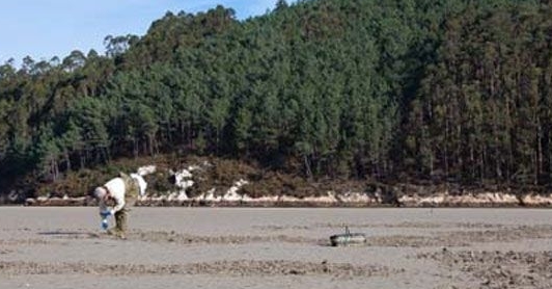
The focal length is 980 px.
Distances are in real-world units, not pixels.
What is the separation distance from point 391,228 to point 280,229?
3792 mm

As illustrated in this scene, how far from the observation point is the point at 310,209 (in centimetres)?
6562

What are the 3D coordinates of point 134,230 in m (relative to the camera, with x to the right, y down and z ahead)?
(-4.35, 2.62, 30.06)

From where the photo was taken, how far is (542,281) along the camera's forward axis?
14303 mm

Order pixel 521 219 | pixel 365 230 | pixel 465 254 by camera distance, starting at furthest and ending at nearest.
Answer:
1. pixel 521 219
2. pixel 365 230
3. pixel 465 254

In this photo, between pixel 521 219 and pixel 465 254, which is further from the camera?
pixel 521 219

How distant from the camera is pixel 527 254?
779 inches

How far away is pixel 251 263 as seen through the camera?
57.0 ft

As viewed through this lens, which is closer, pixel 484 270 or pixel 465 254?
pixel 484 270

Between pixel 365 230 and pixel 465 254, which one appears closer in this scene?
pixel 465 254

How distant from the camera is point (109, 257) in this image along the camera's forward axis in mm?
18995

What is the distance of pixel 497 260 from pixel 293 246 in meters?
5.80

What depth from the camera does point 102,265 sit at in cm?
1704

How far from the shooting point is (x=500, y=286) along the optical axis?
44.3ft

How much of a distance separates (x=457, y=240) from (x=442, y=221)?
14195 millimetres

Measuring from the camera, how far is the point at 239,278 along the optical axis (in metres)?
14.8

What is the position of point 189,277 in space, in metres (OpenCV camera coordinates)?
(-1.33, 2.02, 15.03)

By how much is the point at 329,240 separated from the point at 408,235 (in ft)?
13.5

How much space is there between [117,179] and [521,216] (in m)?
24.7

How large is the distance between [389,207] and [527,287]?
61652mm

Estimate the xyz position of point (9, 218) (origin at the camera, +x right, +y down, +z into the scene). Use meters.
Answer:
(-11.79, 3.28, 43.20)

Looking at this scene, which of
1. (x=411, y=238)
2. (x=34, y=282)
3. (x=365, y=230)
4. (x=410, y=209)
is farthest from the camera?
(x=410, y=209)

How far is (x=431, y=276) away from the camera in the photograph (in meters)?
15.2
